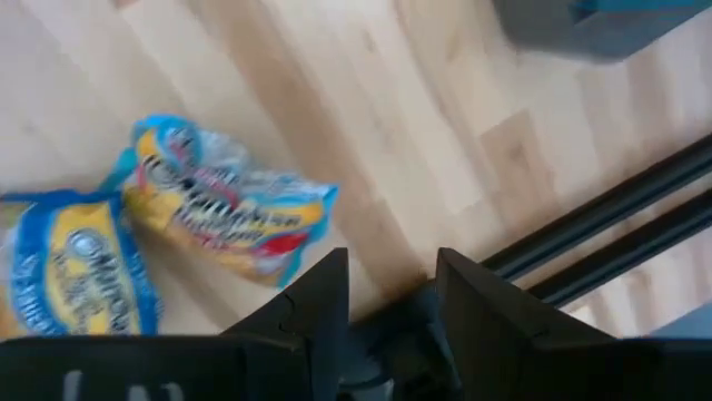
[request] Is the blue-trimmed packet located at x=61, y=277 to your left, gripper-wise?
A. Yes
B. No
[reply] A
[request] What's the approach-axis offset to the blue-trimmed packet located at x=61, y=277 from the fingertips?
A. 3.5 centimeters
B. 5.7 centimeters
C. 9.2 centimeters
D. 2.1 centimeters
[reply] C
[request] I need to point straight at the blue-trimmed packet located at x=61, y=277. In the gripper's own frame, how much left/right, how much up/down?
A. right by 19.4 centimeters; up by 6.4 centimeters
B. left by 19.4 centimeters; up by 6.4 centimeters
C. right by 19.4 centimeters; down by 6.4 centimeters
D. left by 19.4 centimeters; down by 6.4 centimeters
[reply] D
